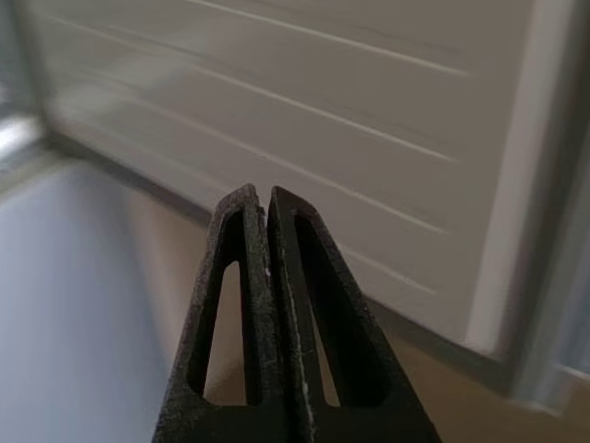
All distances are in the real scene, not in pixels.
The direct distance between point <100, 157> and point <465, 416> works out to 96.9 centimeters.
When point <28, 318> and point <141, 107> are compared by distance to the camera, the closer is point <141, 107>.
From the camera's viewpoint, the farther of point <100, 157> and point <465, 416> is point <465, 416>.
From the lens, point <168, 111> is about 59.1 centimeters away.
